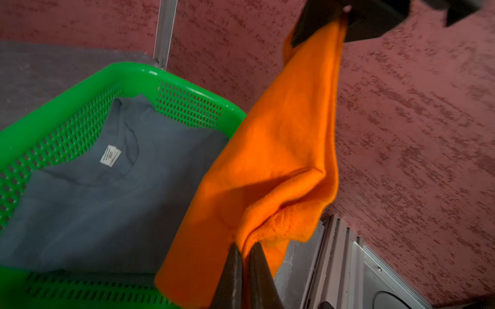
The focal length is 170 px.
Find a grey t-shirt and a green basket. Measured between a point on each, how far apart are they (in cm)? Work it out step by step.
Grey t-shirt: pixel (97, 218), depth ≈ 20.7 cm
Green basket: pixel (57, 132), depth ≈ 19.3 cm
Gap across the image ≈ 10.0 cm
Depth gap = 20.7 - 19.3 = 1.4 cm
Total distance = √(gap across the image² + depth gap²) = √(10.0² + 1.4²) = 10.1 cm
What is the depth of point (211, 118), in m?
0.393
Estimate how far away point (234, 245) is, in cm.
8.8
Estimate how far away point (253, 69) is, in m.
0.457
